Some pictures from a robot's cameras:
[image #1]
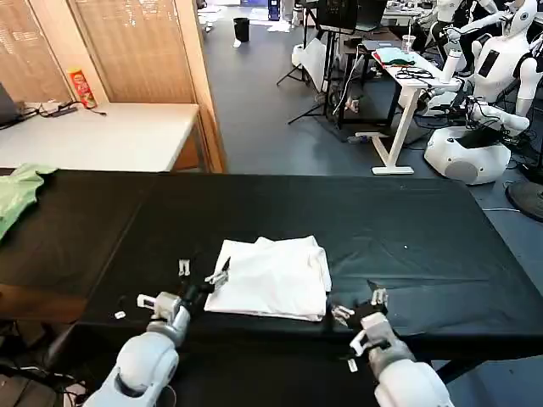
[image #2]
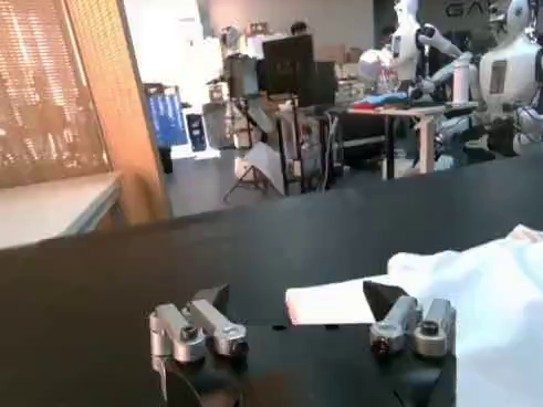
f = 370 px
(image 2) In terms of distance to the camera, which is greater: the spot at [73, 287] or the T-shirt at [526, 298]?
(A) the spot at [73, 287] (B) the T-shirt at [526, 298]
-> A
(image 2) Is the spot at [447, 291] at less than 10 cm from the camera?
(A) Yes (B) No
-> B
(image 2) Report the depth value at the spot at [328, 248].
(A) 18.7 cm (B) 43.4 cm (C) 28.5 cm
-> B
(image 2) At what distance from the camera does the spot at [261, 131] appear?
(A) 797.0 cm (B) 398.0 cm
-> B
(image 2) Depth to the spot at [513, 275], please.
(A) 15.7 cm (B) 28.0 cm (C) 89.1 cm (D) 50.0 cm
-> B
